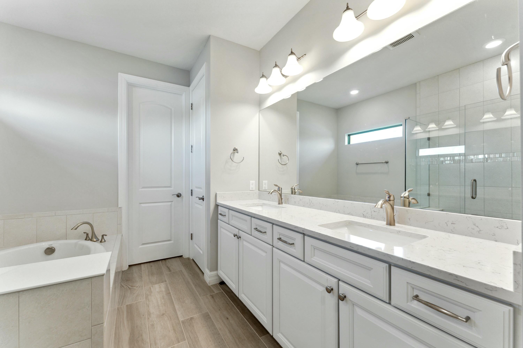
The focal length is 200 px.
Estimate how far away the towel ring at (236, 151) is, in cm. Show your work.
Endpoints: (232, 148), (242, 161)
Physical span ≈ 18.8 cm
Span in pixels = √((242 - 232)² + (161 - 148)²) = 16 px
Depth = focal length × physical span / span in pixels = 200 × 18.8 / 16 = 235.0 cm
